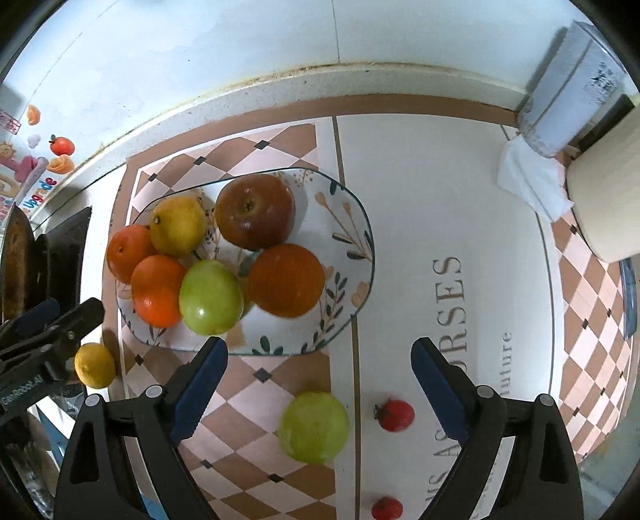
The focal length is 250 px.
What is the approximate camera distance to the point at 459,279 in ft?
0.652

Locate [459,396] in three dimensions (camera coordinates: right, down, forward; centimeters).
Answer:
(4.7, 4.2, 6.5)

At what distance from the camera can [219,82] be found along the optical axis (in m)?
0.214

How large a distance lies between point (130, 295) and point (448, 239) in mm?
340

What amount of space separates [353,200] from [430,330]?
0.423 ft

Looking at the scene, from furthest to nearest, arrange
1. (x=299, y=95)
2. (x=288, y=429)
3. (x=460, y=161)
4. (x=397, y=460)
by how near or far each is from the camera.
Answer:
(x=299, y=95) → (x=460, y=161) → (x=397, y=460) → (x=288, y=429)

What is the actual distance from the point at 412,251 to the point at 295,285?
0.113 meters

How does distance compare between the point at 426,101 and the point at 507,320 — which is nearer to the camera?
the point at 507,320

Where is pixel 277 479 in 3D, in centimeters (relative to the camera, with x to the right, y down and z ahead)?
(-4.2, 21.4, 18.6)

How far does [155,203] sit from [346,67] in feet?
0.869

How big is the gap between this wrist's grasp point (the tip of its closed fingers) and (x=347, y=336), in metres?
0.080

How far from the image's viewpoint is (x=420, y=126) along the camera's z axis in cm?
22.9

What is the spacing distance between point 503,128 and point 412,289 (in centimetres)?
26.3

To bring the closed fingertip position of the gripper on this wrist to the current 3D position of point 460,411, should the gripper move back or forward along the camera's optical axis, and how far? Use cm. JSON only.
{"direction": "back", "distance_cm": 6.8}

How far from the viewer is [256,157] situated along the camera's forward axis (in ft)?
0.808

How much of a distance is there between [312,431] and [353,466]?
8.8 cm

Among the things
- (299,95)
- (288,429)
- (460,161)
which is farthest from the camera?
(299,95)

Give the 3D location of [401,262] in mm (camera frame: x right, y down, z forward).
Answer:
(73, -9, 208)

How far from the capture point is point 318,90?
23.7 centimetres

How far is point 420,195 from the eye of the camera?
0.709 ft

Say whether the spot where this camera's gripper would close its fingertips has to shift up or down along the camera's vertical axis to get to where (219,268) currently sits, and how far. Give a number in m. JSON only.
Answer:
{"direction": "up", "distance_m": 0.039}

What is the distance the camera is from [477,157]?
215 mm

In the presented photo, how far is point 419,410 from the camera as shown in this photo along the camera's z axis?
184 mm

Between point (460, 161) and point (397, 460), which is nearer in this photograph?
point (397, 460)

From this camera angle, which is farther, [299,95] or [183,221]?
[299,95]

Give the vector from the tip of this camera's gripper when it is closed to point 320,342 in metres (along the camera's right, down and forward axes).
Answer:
(0.000, 0.016, 0.049)

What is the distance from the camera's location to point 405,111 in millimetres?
235
